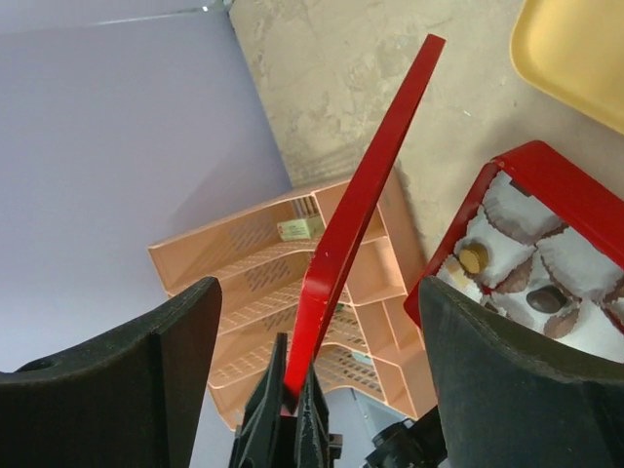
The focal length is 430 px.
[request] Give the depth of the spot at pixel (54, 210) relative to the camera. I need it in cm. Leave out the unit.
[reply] 67.2
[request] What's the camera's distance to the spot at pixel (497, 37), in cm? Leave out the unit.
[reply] 36.4
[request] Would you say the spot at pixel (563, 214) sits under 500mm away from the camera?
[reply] Yes
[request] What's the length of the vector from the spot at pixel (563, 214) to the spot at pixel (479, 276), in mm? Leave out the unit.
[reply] 170
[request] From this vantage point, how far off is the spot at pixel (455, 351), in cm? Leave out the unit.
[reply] 10.7
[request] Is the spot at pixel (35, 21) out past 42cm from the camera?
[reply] Yes
